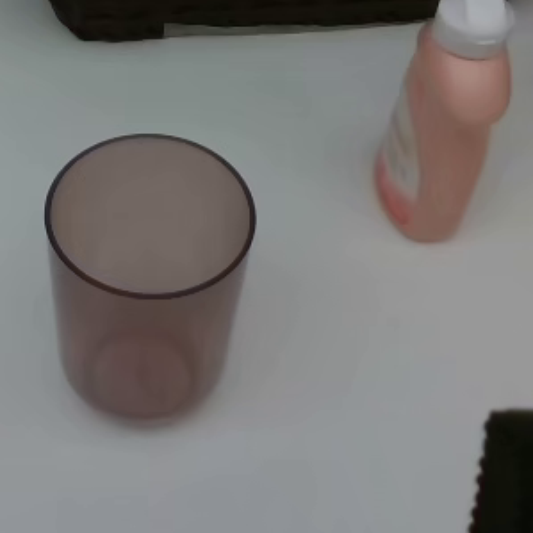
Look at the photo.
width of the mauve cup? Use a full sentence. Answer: The mauve cup has a width of 6.2 cm.
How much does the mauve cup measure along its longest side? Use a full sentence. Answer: The actual length of the mauve cup is close to 10.5 cm.
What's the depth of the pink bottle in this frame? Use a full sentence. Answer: The pink bottle lies at roughly 41.3 cm from the camera.
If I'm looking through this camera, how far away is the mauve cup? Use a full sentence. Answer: The camera is separated from the mauve cup by 40.0 cm.
